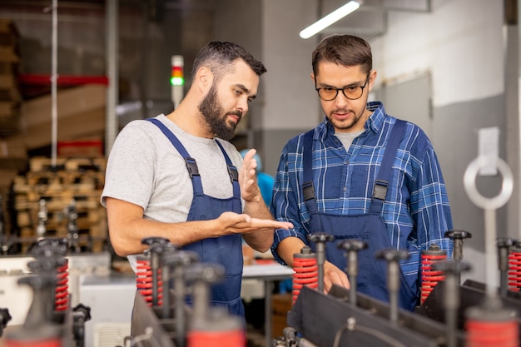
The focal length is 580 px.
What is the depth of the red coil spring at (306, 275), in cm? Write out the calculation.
Edge pixels: (295, 253), (293, 304)
True size ≈ 12.7 cm
Apparent size = √((295 - 293)² + (304 - 253)²) = 51 px
Distance from the camera = focal length · true size / apparent size = 580 · 12.7 / 51 = 144.4 cm
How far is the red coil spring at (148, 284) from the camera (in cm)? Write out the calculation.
Edge pixels: (147, 257), (149, 306)
True size ≈ 11.7 cm
Apparent size = √((149 - 147)² + (306 - 257)²) = 49 px
Distance from the camera = focal length · true size / apparent size = 580 · 11.7 / 49 = 138.5 cm
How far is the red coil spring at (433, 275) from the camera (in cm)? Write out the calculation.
Edge pixels: (424, 250), (422, 304)
True size ≈ 14.0 cm
Apparent size = √((424 - 422)² + (304 - 250)²) = 54 px
Distance from the camera = focal length · true size / apparent size = 580 · 14.0 / 54 = 150.4 cm
